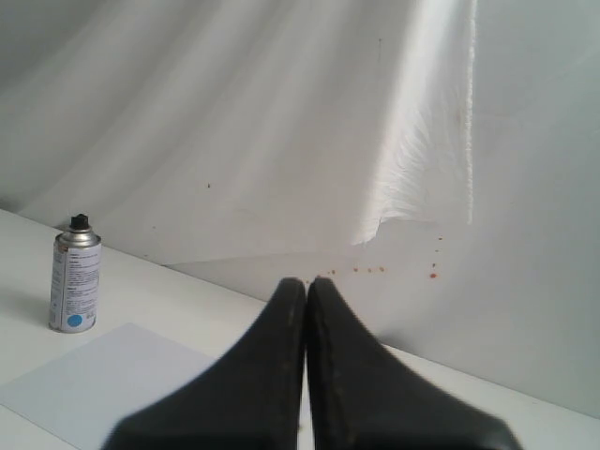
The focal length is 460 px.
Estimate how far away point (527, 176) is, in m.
0.65
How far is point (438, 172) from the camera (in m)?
0.69
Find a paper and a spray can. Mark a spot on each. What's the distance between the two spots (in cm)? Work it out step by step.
Paper: pixel (76, 397), depth ≈ 53.6 cm
Spray can: pixel (76, 267), depth ≈ 63.2 cm
Gap in the image plane ≈ 14.5 cm
Depth gap = 63.2 - 53.6 = 9.6 cm
Distance = sqrt(gap in the image plane^2 + depth gap^2) = sqrt(14.5^2 + 9.6^2) = 17.4 cm
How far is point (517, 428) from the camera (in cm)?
62.3
